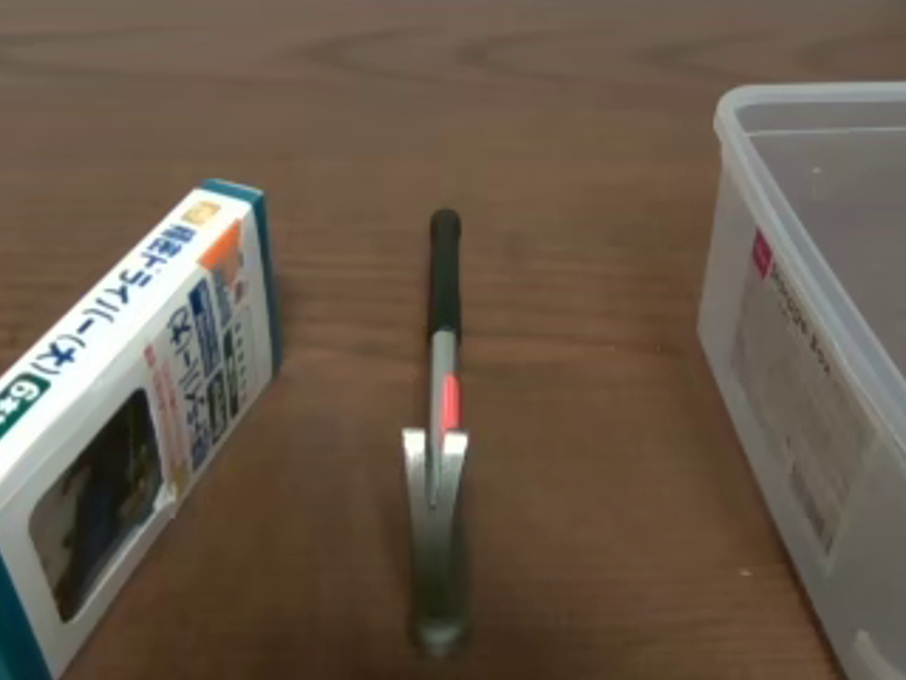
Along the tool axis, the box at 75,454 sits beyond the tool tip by 3.9 in.
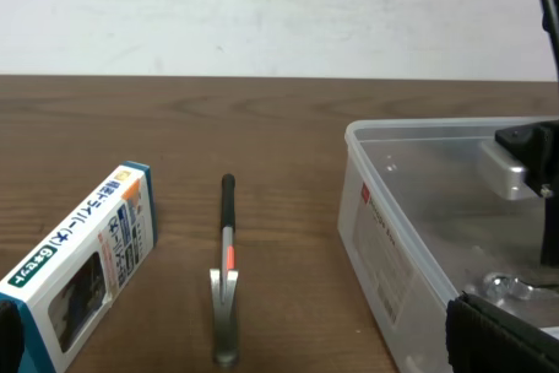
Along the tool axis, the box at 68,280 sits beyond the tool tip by 3.9 in.
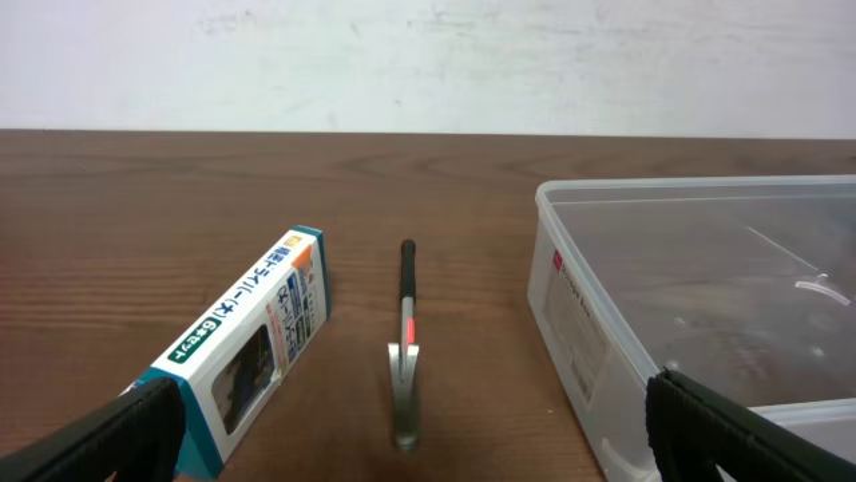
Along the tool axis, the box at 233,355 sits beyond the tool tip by 3.9 in.
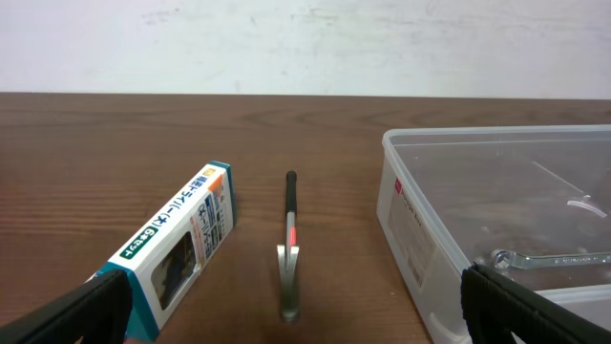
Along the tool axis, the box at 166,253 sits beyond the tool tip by 3.9 in.
